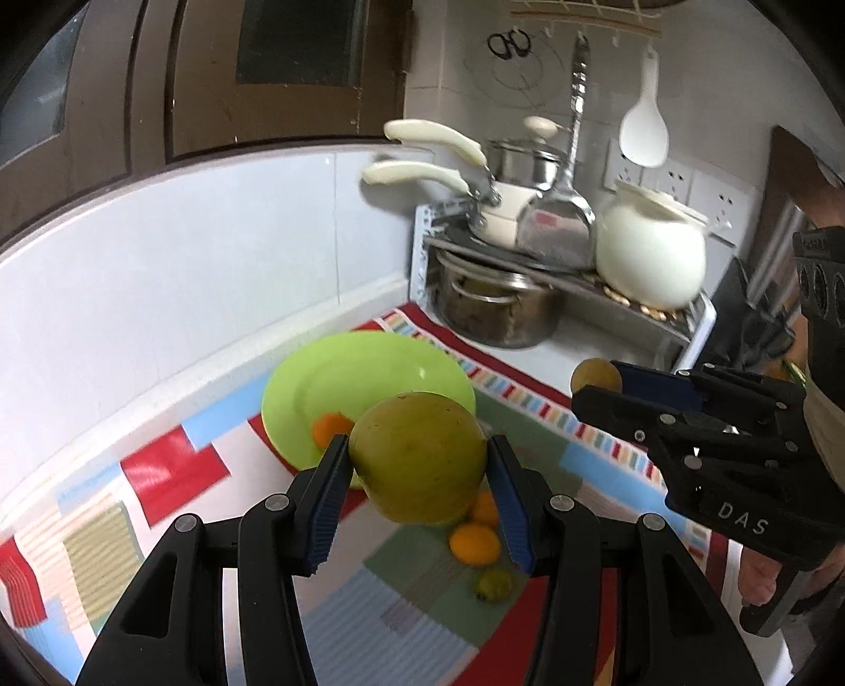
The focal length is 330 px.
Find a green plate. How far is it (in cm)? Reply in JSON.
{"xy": [344, 372], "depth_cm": 36.9}
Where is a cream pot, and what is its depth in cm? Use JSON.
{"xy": [649, 239], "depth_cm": 25.7}
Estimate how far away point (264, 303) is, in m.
0.327
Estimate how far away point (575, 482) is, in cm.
27.3
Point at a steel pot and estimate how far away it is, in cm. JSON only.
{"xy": [470, 308], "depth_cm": 42.5}
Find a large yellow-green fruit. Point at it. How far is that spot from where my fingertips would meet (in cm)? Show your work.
Where the fingertips would meet: at (418, 442), depth ≈ 13.1 cm
Large yellow-green fruit: at (418, 451), depth ≈ 9.4 cm
Forward = object depth - fingertip depth = 9.4 - 13.1 = -3.7 cm
Right of the fingertips ≈ 0.0 cm
Down from the fingertips ≈ -0.7 cm
Distance = sqrt(forward^2 + right^2 + down^2) = sqrt((-3.7)^2 + 0.0^2 + (-0.7)^2) = 3.8 cm
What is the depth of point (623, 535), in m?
0.061
